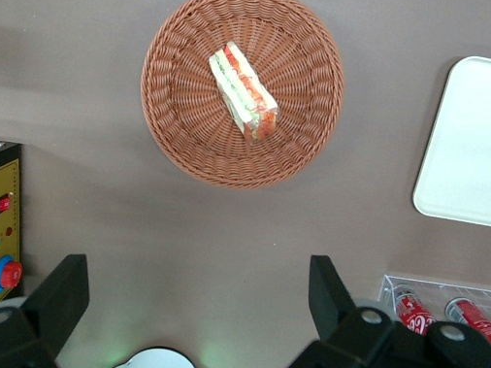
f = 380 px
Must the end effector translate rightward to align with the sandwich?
yes
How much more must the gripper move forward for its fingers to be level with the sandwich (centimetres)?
33.6 cm
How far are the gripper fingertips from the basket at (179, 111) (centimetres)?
44.6 cm
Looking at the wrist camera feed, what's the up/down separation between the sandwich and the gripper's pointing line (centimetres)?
up by 5.7 cm
